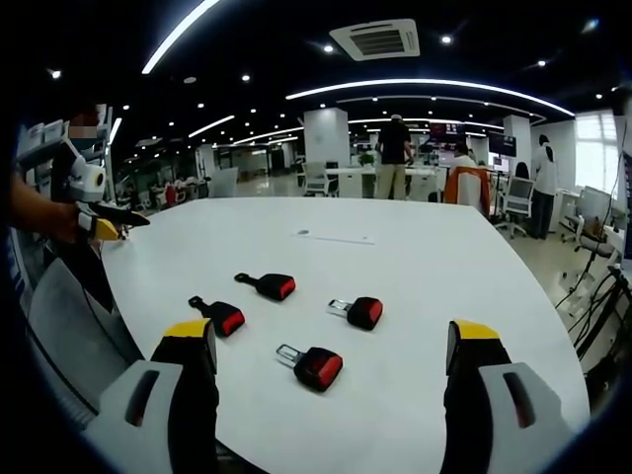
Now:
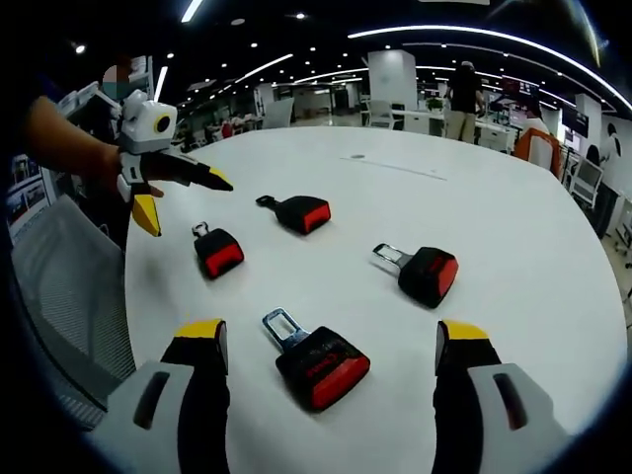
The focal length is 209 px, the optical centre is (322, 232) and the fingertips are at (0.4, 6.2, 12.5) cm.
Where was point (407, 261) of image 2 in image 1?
[350, 307]
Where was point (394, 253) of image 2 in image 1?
[342, 304]
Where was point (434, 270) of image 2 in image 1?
[367, 309]
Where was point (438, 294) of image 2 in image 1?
[372, 322]
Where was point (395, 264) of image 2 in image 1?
[344, 310]
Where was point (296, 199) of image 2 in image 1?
[269, 277]
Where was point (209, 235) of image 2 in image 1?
[212, 307]
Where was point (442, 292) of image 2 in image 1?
[374, 321]
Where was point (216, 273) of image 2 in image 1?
[228, 332]
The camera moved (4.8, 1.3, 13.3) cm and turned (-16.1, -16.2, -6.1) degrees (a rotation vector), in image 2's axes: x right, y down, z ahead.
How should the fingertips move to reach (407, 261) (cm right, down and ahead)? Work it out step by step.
In image 1: (350, 307)
Lens distortion: small
With the camera's turn undone = (350, 307) rotated by (16.1, 16.2, 6.1) degrees = (405, 254)
Shift in y = 254 - 261 = -7 px, too small to triangulate
Estimated depth: about 19.6 cm
Right of the camera: about 8.4 cm
Down from the camera: about 2.9 cm
Offset = (right, down, depth) - fingertips = (8.4, 2.9, 19.6) - (0.4, 6.2, 12.5) = (8.0, -3.3, 7.1) cm
Between the fingers? no
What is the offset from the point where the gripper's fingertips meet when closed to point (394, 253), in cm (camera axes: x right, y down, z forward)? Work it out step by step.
In image 1: (342, 304)
Lens distortion: small
With the camera's turn undone = (342, 304) rotated by (16.1, 16.2, 6.1) degrees = (397, 250)
Shift in x = 397 - 394 = 3 px, too small to triangulate
Estimated depth: about 21.4 cm
Right of the camera: about 7.7 cm
Down from the camera: about 2.2 cm
Offset = (right, down, depth) - fingertips = (7.7, 2.2, 21.4) - (0.4, 6.2, 12.5) = (7.3, -4.0, 8.9) cm
Between the fingers? no
